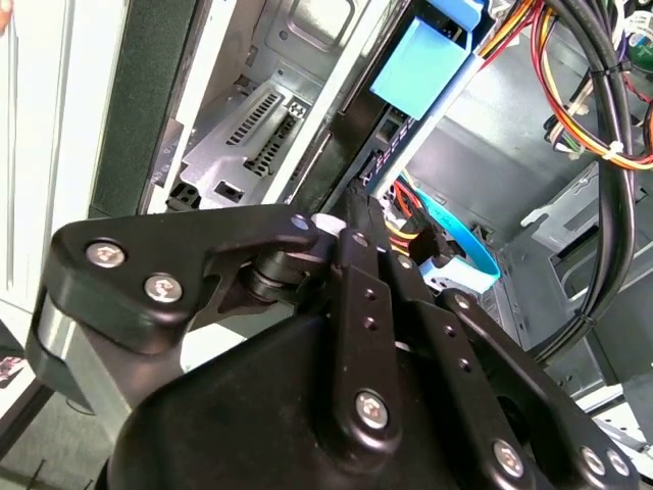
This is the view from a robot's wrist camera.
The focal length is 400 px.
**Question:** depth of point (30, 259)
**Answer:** 461 millimetres

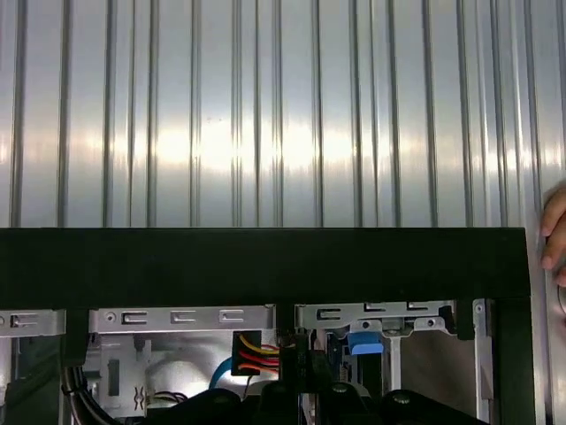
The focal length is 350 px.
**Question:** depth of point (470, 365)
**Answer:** 182 millimetres

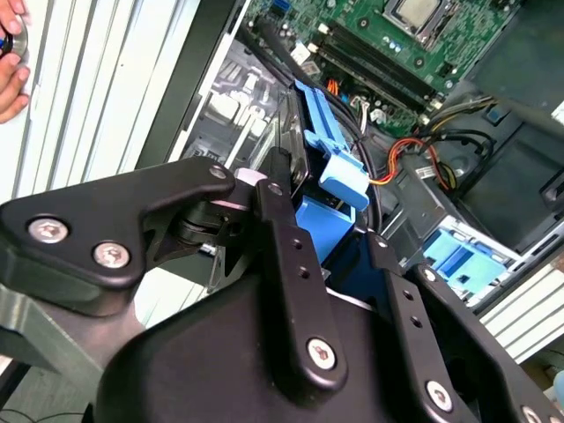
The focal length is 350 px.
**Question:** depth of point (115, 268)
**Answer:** 65 millimetres

